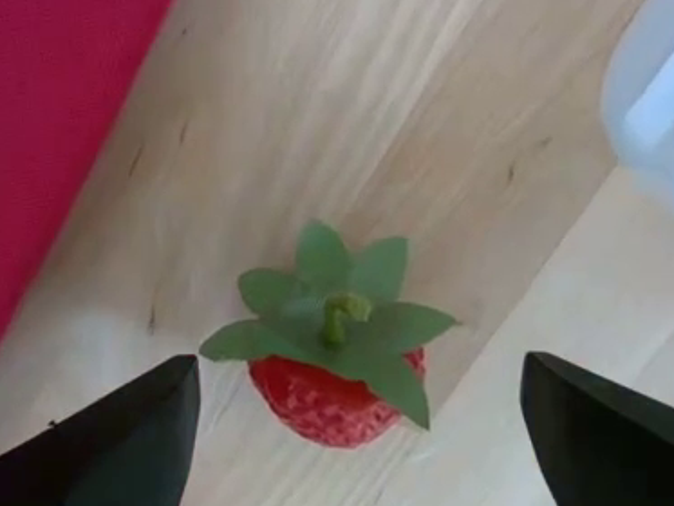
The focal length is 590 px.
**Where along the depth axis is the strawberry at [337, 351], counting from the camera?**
~9.7 cm.

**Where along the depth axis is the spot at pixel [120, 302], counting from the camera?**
~11.5 cm.

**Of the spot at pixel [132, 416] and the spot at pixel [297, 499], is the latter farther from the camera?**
Yes.

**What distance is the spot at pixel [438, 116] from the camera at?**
~11.6 cm.

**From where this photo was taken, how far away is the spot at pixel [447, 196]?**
~12.1 cm.

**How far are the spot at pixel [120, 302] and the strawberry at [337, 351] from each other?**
~4.8 cm.

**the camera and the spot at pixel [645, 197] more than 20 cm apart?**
No.

